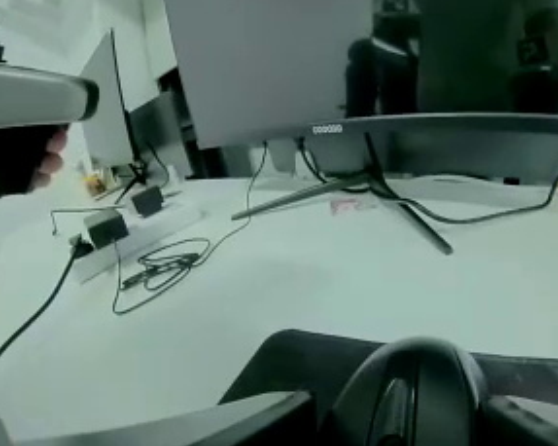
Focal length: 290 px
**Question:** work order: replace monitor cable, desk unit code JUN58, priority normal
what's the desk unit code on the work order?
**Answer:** the desk unit code is JUN58.

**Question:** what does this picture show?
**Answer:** a white desk with a computer mouse on a dark pad between gripper jaws, plus a monitor on a stand, a power strip and some cables.

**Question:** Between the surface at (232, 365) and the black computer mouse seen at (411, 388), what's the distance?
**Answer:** The vector from the surface at (232, 365) to the black computer mouse seen at (411, 388) has a length of 5.6 inches.

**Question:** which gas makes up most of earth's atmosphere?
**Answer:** nitrogen

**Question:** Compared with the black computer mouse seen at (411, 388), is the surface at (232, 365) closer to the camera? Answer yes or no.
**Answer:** No.

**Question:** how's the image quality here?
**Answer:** it's a bit soft and washed out, with a greenish tint.

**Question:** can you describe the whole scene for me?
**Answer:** a dark mouse sits on a dark pad at the front of a white desk, with gripper jaws at the bottom edge. behind it there's a wide monitor on a stand with thin legs, and a power strip with black adapters and a loose bundle of cable on the left. another gripper-like device and part of a hand show at the left edge.

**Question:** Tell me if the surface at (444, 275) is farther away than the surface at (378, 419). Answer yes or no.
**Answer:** Yes.

